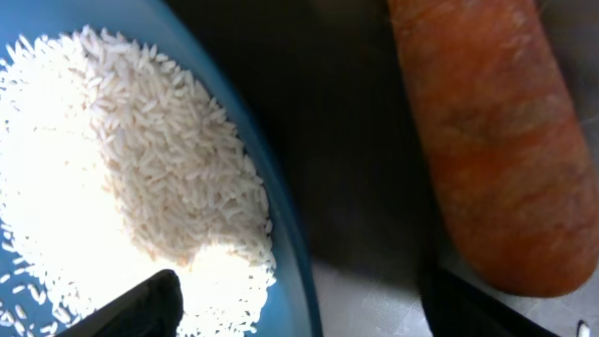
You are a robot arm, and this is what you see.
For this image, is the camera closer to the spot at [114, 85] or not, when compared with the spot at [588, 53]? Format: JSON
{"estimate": false}
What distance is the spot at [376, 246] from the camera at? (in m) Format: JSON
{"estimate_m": 0.097}
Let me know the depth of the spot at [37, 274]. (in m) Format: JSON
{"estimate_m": 0.131}
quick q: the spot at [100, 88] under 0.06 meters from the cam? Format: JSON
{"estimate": false}
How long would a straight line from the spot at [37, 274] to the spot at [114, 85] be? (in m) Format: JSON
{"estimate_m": 0.090}
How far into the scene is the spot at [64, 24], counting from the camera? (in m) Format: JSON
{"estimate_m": 0.100}
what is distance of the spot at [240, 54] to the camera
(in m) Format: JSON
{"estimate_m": 0.093}
